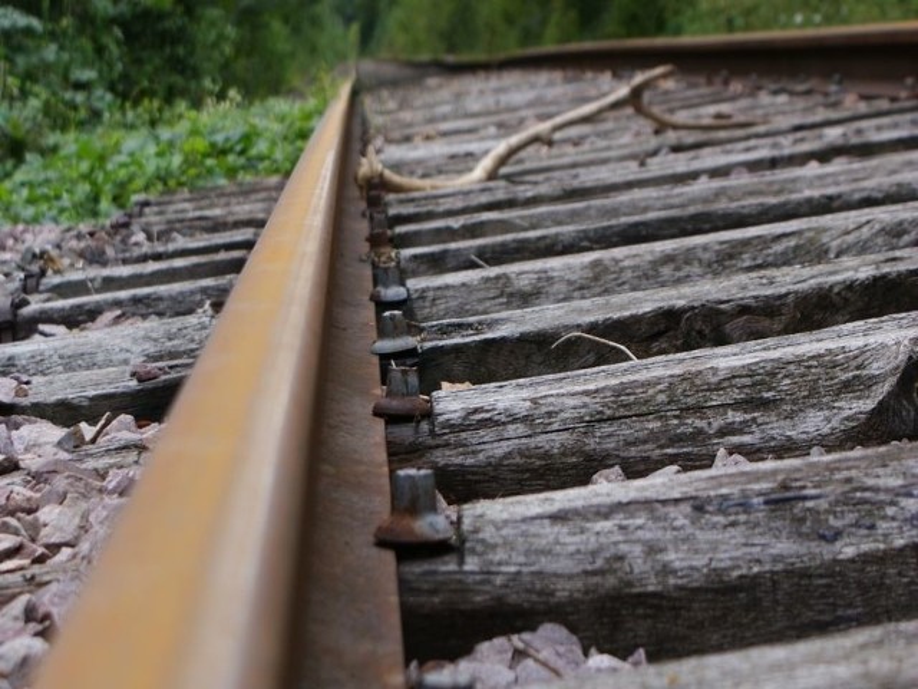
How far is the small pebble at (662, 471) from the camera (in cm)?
136.4
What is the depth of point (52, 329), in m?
2.352
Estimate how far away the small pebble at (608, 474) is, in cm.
136.0
